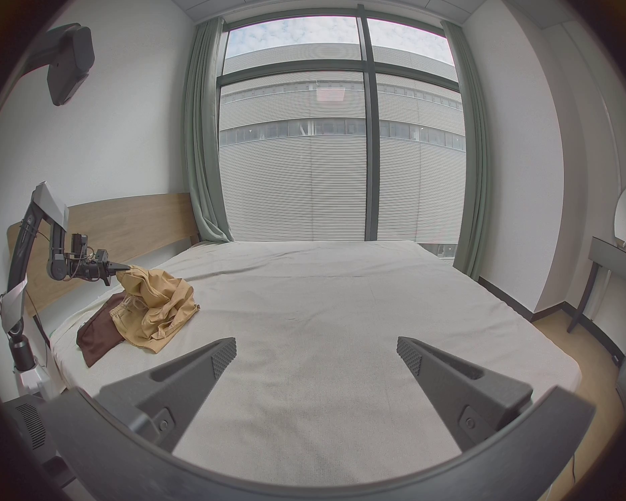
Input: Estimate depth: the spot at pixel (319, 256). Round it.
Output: around 108 centimeters
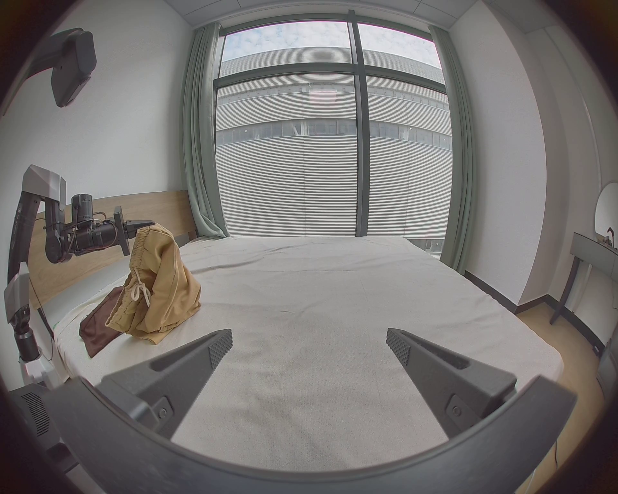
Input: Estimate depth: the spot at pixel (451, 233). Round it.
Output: around 130 centimeters
